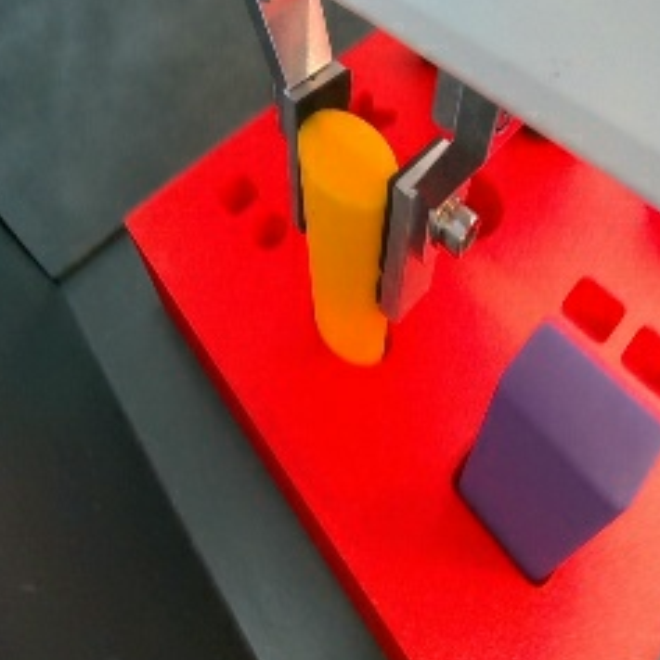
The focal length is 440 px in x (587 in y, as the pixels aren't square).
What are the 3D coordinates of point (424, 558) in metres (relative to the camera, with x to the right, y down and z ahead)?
(0.030, 0.055, 0.139)

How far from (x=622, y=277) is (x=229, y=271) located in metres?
0.16

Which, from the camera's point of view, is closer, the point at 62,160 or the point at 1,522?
the point at 1,522

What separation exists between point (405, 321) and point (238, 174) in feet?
0.34

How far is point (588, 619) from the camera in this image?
12.9 centimetres

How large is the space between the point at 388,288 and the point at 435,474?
0.05 metres

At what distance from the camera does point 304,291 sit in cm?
18.3

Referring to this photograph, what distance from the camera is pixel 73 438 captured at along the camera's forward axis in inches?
6.66

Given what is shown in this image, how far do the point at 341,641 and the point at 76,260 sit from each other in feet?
0.73

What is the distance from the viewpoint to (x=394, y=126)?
0.23 m

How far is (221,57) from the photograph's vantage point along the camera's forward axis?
0.967 feet

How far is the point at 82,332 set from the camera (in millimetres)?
244

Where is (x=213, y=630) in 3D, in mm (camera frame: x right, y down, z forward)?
(-44, 85, 162)

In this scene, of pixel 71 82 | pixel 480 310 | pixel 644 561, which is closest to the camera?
pixel 644 561

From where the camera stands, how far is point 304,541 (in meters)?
0.19

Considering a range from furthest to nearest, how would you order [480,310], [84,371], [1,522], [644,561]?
[84,371], [480,310], [644,561], [1,522]

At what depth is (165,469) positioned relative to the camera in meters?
0.21

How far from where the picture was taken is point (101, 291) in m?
0.26

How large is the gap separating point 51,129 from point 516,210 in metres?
0.26

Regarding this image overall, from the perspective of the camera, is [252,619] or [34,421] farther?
[252,619]

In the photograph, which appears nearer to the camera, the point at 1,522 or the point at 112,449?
the point at 1,522

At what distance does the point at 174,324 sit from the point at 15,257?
8.8cm

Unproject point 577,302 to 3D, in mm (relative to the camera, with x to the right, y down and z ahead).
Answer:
(104, -9, 182)
